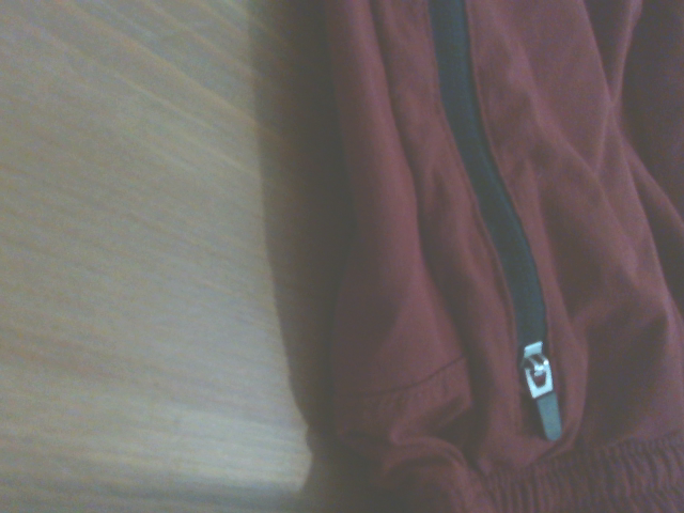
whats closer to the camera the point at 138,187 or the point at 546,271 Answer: point at 138,187
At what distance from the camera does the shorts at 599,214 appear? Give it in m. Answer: 0.153
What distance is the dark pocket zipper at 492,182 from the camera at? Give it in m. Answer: 0.140
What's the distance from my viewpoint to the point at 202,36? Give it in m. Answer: 0.111
